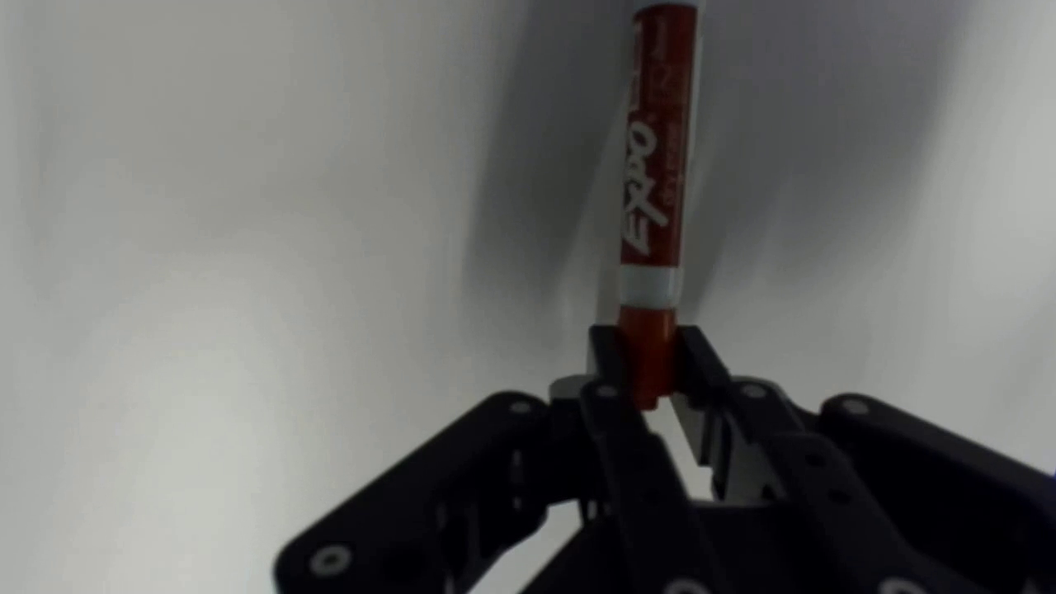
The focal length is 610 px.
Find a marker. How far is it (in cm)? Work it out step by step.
Pixel: (662, 110)
Edges: (623, 201), (682, 205)
Apparent span = sqrt((682 - 623)^2 + (205 - 201)^2) = 59 px
True span ≈ 1.5 cm
Depth = focal length * true span / apparent span = 610 * 1.5 / 59 = 15.5 cm
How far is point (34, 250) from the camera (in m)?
0.153
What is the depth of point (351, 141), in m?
0.162
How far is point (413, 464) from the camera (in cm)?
10.3
